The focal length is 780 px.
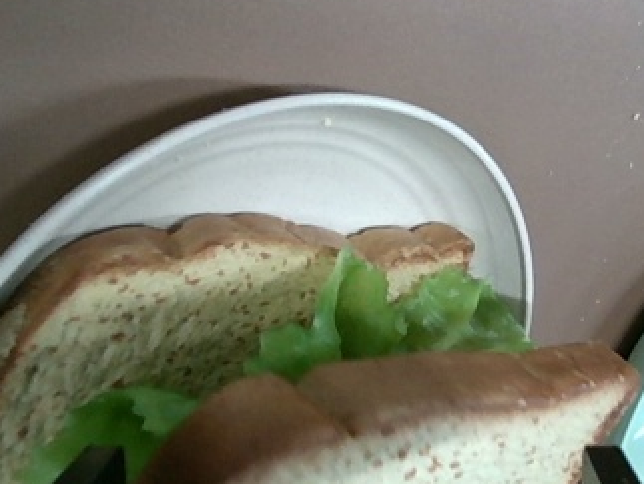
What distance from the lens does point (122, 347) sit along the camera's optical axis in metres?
0.199

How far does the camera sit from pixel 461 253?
261mm

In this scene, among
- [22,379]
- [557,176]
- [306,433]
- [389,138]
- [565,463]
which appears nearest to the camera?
[306,433]

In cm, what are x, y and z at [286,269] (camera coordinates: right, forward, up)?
(-1.0, 21.9, -0.7)

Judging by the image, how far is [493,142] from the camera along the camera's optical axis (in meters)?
0.280

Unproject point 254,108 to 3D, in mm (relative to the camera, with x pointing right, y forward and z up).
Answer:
(-17, 195, 34)

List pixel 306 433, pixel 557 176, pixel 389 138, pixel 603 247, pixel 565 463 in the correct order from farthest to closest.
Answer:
pixel 603 247 > pixel 557 176 > pixel 389 138 > pixel 565 463 > pixel 306 433

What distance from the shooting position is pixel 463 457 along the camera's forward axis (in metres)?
0.184

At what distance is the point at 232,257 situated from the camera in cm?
20.8

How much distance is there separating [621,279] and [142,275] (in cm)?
26.0

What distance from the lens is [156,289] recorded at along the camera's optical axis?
19.9 cm

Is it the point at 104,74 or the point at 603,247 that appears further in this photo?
the point at 603,247

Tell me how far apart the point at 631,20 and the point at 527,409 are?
0.608ft

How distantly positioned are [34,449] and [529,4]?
8.06 inches

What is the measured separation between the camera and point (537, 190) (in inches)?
12.03

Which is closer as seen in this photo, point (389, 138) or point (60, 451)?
point (60, 451)

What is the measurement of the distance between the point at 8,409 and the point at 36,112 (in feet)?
0.225

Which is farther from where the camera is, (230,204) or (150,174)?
(230,204)

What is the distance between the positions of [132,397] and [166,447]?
0.030 meters

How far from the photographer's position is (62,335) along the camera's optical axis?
18.9 cm

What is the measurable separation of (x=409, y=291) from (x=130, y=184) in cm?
10.0

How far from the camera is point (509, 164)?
290 mm

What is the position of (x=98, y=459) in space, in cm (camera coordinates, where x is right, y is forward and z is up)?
(-4.1, 15.1, -4.0)
